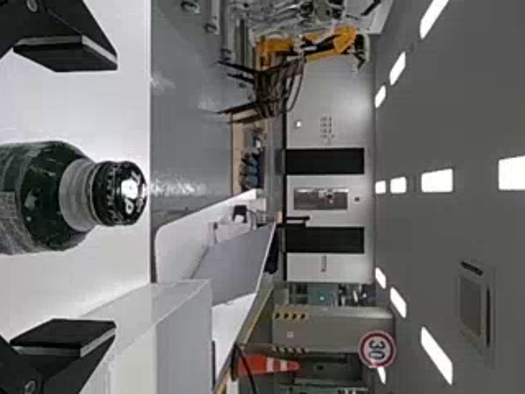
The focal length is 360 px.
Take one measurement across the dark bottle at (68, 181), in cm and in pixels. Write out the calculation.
True size: about 5.9 cm
Opposite edges: (68, 145), (68, 248)
Size in the image = 248 - 145 = 103 px
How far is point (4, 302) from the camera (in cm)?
26.3
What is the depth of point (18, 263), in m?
0.28
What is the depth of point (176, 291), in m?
0.43
